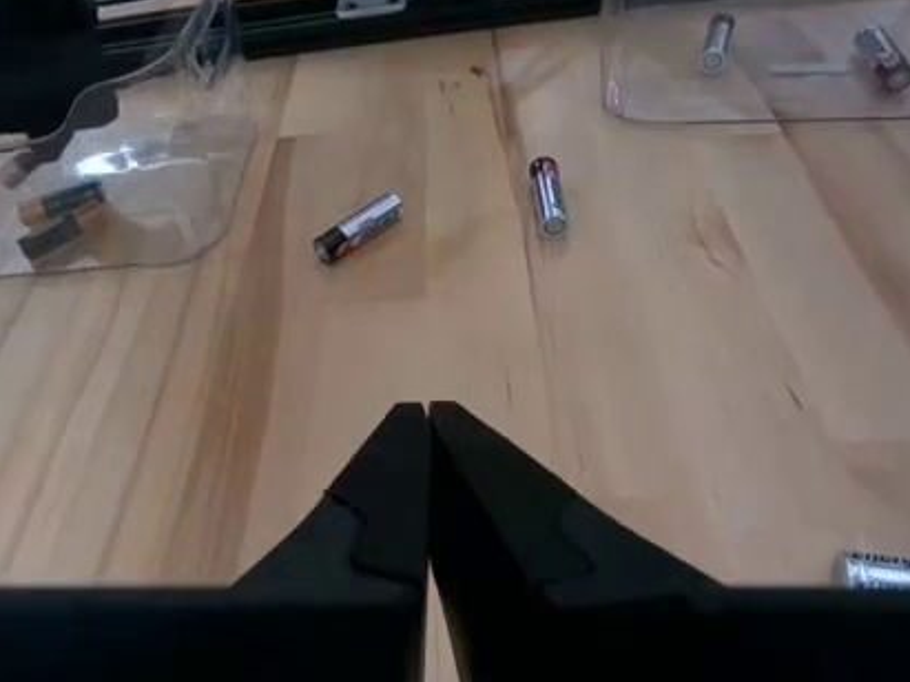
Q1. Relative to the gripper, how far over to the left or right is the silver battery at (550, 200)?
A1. My estimate is 8.2 centimetres right.

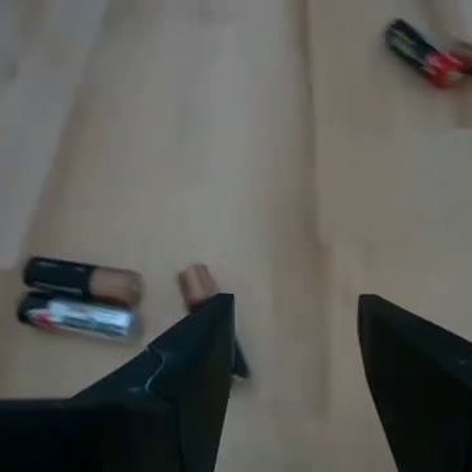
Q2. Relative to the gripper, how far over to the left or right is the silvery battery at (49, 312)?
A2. My estimate is 9.1 centimetres left.

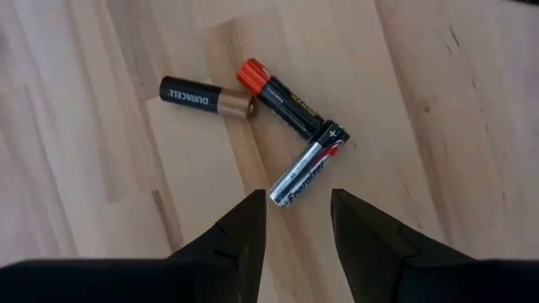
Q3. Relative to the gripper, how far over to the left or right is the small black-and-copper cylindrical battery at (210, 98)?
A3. My estimate is 4.0 centimetres left.

